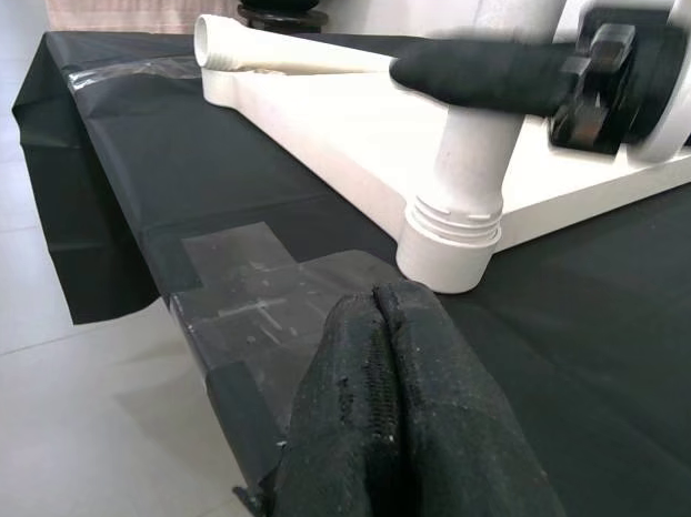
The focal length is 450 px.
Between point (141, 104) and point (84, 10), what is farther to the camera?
point (84, 10)

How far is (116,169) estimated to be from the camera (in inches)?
13.12

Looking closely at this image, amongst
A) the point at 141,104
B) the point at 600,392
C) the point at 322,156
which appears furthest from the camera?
the point at 141,104

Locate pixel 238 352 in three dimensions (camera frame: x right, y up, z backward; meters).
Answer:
(-0.048, -0.042, -0.203)

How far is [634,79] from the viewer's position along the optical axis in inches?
6.14

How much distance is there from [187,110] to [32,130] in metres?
0.39

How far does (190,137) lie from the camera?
38.3 centimetres

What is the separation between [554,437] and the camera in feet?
0.60

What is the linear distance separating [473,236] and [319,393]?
175mm

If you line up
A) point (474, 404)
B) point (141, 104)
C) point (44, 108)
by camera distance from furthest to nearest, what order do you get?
point (44, 108)
point (141, 104)
point (474, 404)

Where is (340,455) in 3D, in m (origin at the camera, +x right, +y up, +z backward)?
(-0.001, -0.025, -0.056)

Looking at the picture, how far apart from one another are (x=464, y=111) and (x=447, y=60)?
24 millimetres

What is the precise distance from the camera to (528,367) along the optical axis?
214 millimetres

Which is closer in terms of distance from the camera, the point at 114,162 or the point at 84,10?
the point at 114,162

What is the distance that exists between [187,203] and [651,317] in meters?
0.29

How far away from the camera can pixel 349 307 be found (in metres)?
0.08

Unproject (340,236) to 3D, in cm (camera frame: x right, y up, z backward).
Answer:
(-0.3, 1.4, -28.5)

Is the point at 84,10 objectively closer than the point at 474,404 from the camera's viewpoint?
No

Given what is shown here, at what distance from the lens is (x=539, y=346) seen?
0.746ft

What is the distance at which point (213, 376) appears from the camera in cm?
19.3

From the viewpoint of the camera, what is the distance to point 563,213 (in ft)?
1.04

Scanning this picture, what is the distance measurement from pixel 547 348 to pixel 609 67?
13.4 centimetres

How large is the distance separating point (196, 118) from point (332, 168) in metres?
0.17
